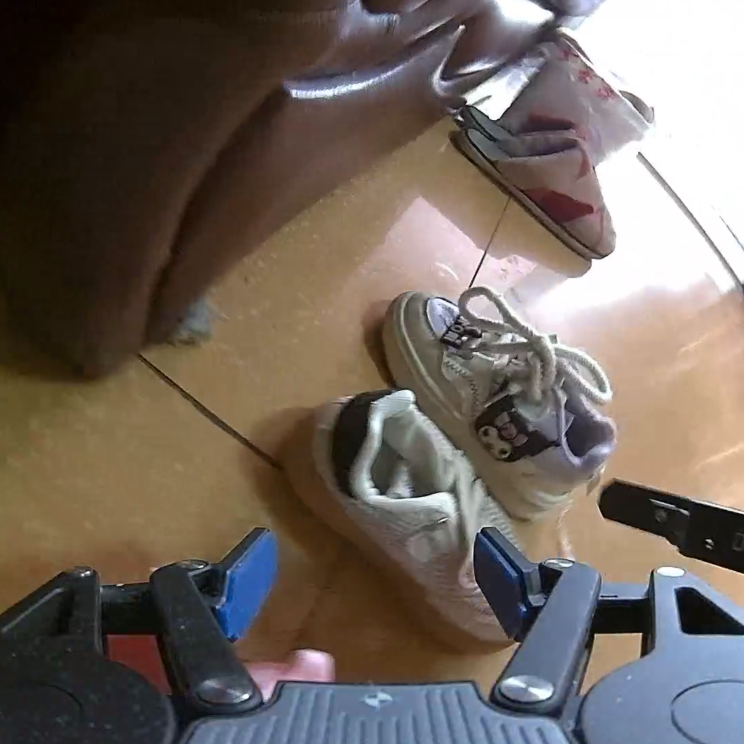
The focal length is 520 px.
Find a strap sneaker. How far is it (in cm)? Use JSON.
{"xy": [512, 396], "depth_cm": 27.9}
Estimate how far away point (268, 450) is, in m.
0.247
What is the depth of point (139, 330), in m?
0.193
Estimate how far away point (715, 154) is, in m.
1.469
